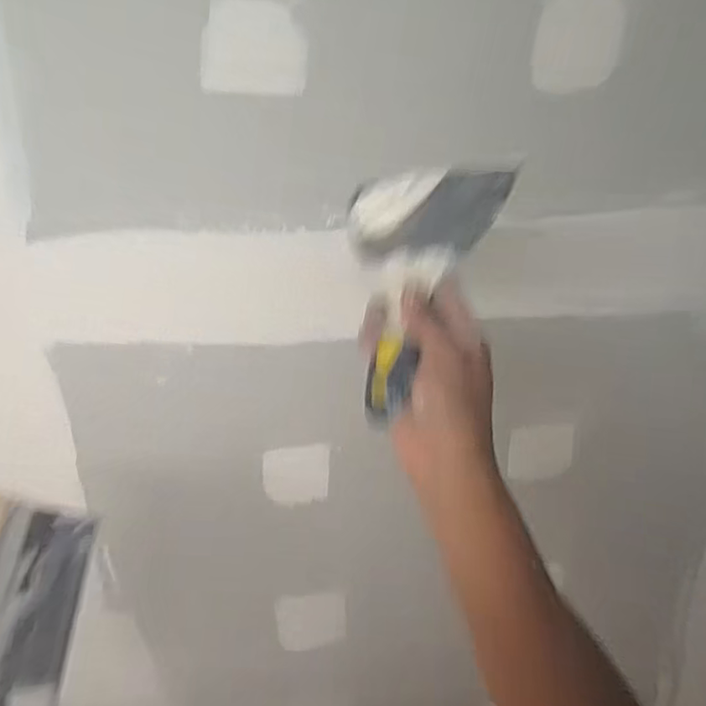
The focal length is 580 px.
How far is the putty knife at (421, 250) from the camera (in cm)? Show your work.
Edges: (498, 166), (371, 421)
Real size across the line of sight ≈ 21.3 cm
Size in pixels = √((498 − 371)² + (421 − 166)²) = 285 px
Distance = focal length × real size / size in pixels = 580 × 21.3 / 285 = 43.3 cm
